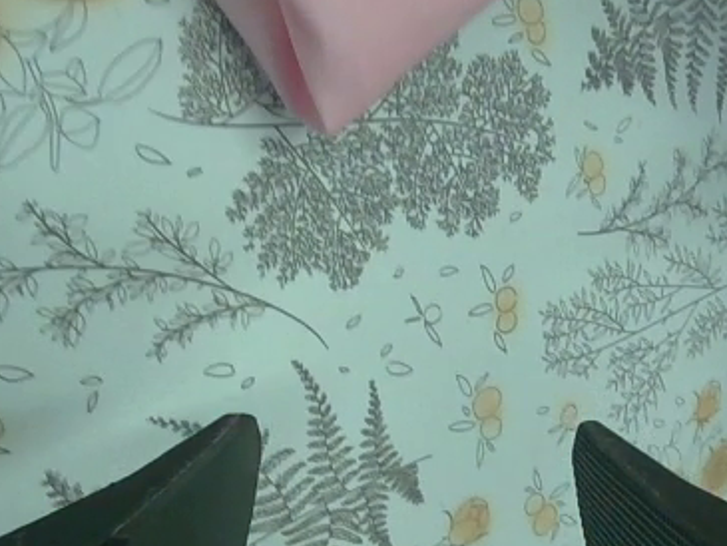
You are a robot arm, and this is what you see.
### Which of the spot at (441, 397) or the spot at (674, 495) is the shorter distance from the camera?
the spot at (674, 495)

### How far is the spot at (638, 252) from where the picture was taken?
30.2 cm

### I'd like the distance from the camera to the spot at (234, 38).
21.0 cm

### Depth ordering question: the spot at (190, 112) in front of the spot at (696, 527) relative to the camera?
nope

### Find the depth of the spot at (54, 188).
19.0 cm

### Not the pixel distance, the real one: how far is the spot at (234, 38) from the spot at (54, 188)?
6.0 cm

